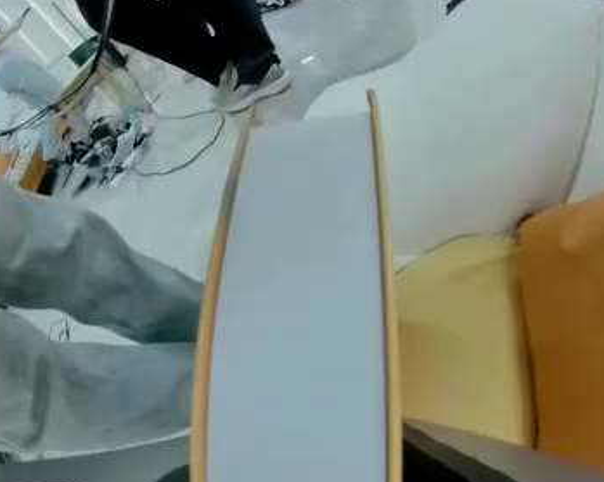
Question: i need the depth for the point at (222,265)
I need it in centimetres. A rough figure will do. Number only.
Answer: 8

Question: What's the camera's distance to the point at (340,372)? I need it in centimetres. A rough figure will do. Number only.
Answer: 6

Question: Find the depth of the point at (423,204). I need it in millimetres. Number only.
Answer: 242

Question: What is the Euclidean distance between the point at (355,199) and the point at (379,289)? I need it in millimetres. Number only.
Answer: 33

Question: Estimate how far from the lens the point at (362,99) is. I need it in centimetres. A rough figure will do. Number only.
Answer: 26

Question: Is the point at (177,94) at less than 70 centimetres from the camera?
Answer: no

